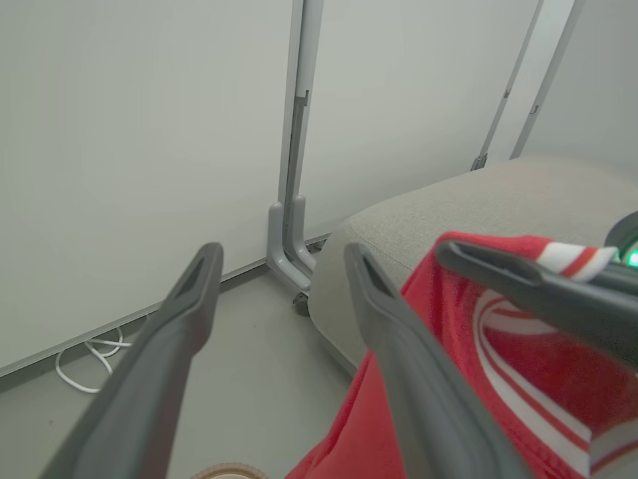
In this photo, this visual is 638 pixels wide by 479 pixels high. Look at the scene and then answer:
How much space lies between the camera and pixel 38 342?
54.3cm

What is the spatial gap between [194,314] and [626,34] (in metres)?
1.508

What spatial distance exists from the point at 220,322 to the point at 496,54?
4.040 feet

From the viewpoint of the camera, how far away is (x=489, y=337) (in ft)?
0.404

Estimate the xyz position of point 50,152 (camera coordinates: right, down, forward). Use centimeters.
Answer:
(-38.5, -12.6, 42.9)

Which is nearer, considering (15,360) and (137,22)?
(137,22)

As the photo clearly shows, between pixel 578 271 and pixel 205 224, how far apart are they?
0.661 m

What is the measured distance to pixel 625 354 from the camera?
9.5 centimetres

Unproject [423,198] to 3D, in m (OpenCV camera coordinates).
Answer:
(0.202, -0.080, 0.645)

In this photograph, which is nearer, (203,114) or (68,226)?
(68,226)

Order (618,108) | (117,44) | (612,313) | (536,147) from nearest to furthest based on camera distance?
(612,313) < (117,44) < (618,108) < (536,147)

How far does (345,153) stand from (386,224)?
1.279 feet

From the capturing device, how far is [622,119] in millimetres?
1082

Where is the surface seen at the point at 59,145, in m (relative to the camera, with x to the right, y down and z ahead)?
(-0.374, -0.136, 0.433)

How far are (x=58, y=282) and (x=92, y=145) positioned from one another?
9.76 inches

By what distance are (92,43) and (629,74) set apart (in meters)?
1.458

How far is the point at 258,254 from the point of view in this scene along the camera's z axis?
0.851 m

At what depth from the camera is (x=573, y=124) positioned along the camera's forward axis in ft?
3.902

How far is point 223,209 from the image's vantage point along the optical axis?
27.55 inches

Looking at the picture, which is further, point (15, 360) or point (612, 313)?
point (15, 360)

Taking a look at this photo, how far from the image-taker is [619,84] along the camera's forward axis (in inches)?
41.81

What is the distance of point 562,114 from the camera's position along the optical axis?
47.54 inches

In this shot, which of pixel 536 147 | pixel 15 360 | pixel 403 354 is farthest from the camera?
pixel 536 147
